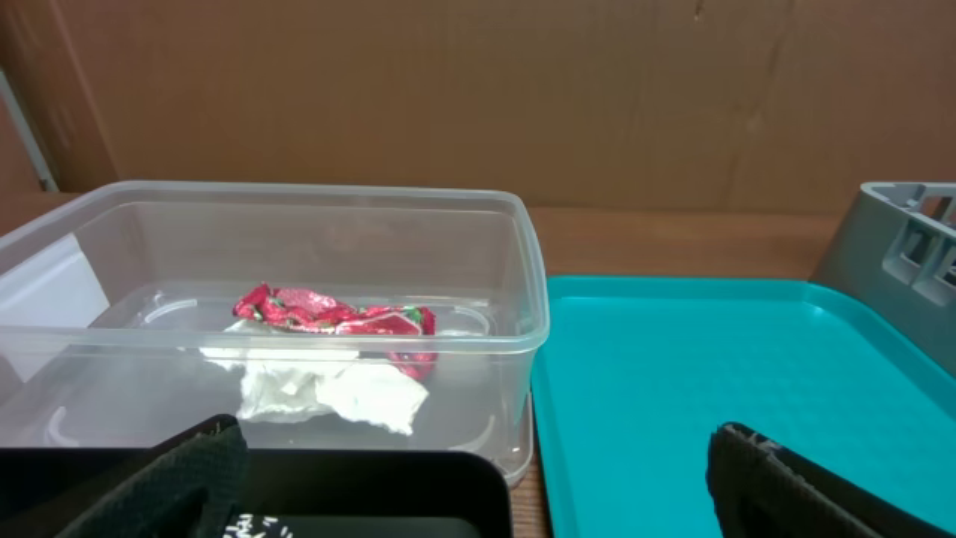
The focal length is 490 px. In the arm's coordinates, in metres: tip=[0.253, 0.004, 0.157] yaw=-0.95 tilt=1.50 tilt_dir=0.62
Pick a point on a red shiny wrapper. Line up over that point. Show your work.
Red shiny wrapper: pixel (293, 308)
Going straight down, the gripper lands: below the picture
Error right in the picture ≈ -0.124 m
Error up in the picture ≈ 0.214 m
Picture right, in the arm's axes = (cos(yaw), sin(yaw)) = (cos(-0.95), sin(-0.95)) = (0.582, -0.813)
Picture up, in the arm's axes = (-sin(yaw), cos(yaw)) = (0.813, 0.582)
Move = error right × picture right + error up × picture up = -0.124 × (0.582, -0.813) + 0.214 × (0.813, 0.582) = (0.102, 0.225) m
Goal = tip + move = (0.253, 0.004) + (0.102, 0.225) = (0.355, 0.229) m
Distance to move = √(0.102² + 0.225²) = 0.247 m
Lined up before the move (within 0.02 m)? 0.247 ≥ 0.02, so no
